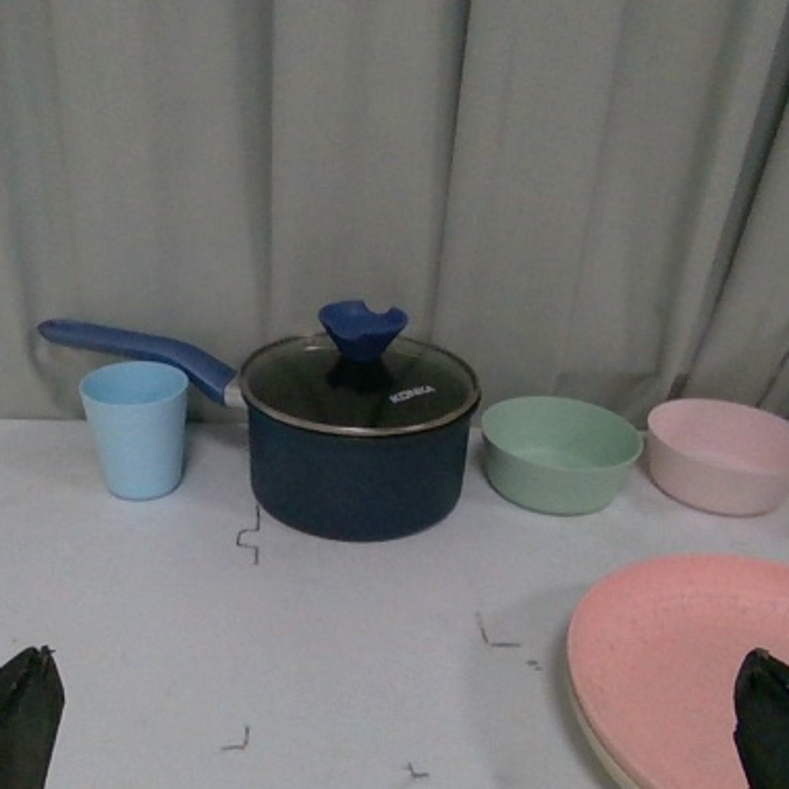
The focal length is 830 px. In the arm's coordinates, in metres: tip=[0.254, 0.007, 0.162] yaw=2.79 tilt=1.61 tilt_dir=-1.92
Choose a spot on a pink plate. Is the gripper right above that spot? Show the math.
Pink plate: pixel (663, 634)
Where the gripper would land: below the image
Offset right in the image ~ 0.206 m
Offset up in the image ~ 0.297 m
Image right, in the arm's axes = (cos(yaw), sin(yaw)) = (cos(2.79), sin(2.79)) = (-0.939, 0.344)
Image up, in the arm's axes = (-sin(yaw), cos(yaw)) = (-0.344, -0.939)
Move = offset right * image right + offset up * image up = 0.206 * (-0.939, 0.344) + 0.297 * (-0.344, -0.939) = (-0.296, -0.208) m
New position = tip + move = (0.254, 0.007) + (-0.296, -0.208) = (-0.042, -0.201) m
Distance to move = sqrt((-0.296)**2 + (-0.208)**2) = 0.362 m
Lined up (within 0.02 m)? 0.362 >= 0.02, so no
